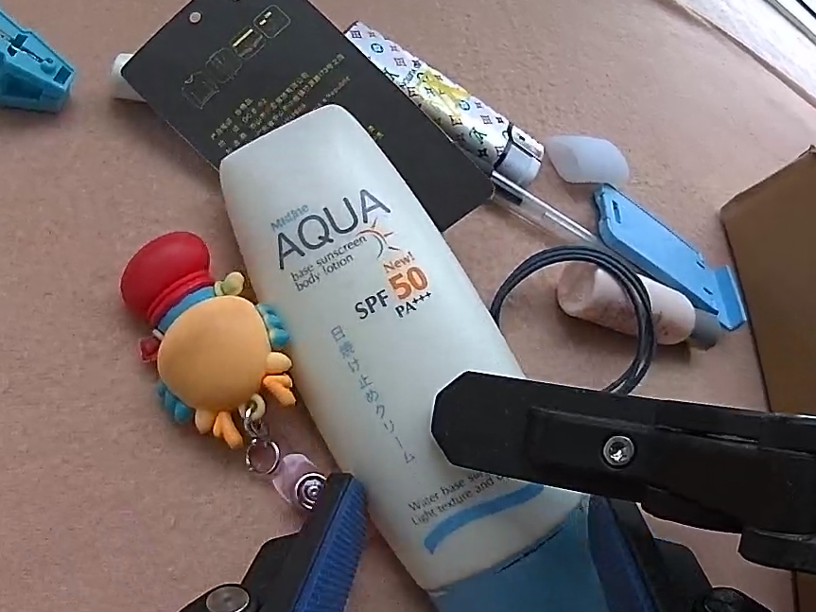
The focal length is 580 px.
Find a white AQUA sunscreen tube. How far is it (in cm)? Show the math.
Location: (378, 306)
Endpoints: (327, 442), (504, 341)
Size in pixels = √((504 - 327)² + (442 - 341)²) = 204 px
Real size ≈ 4.6 cm
Depth = focal length · real size / size in pixels = 580 · 4.6 / 204 = 13.1 cm
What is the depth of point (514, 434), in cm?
10.3
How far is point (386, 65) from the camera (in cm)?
17.2
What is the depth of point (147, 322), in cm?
12.0
